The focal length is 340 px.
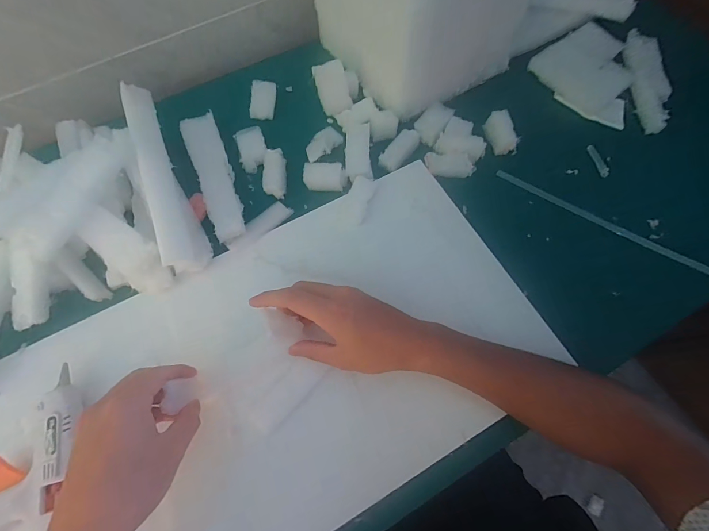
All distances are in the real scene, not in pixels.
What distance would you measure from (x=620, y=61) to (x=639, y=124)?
106 millimetres

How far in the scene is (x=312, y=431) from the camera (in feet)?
1.115

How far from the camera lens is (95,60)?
451mm

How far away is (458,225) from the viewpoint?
1.341 ft

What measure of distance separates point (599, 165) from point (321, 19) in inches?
17.04

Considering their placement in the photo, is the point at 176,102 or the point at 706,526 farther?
the point at 176,102

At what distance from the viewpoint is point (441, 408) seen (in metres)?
0.343

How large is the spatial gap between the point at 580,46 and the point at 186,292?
25.09 inches

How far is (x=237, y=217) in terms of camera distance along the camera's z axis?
1.321 ft

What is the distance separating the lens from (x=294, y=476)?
32.8 cm

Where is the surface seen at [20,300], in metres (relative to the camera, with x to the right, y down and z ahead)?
(-0.341, 0.036, 0.351)

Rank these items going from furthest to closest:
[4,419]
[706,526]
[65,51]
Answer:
[65,51], [4,419], [706,526]

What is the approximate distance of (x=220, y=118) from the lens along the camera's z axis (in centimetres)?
46.1

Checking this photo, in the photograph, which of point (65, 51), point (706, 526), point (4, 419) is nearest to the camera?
point (706, 526)

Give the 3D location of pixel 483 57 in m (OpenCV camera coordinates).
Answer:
(0.172, -0.278, 0.460)

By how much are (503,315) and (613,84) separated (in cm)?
39.7

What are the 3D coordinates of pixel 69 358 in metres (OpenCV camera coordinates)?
(-0.298, 0.098, 0.359)

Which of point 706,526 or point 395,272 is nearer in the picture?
point 706,526

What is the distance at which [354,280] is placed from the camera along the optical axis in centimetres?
40.1

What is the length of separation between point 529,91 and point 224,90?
441mm

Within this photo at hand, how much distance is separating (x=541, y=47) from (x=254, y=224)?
485 mm

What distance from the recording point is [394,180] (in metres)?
0.426

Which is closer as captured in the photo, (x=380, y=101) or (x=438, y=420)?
(x=438, y=420)
